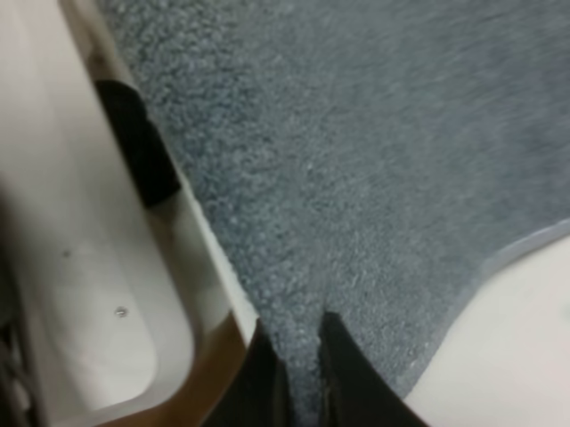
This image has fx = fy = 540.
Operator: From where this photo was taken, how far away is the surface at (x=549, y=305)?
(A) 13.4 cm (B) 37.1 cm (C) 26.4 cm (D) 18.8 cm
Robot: C
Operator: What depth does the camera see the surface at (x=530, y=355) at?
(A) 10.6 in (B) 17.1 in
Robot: A
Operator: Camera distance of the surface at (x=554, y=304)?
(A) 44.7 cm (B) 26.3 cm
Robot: B
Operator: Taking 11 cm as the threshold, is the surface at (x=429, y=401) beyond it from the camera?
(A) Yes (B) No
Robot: A
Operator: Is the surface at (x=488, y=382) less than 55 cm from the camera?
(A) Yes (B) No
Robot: A
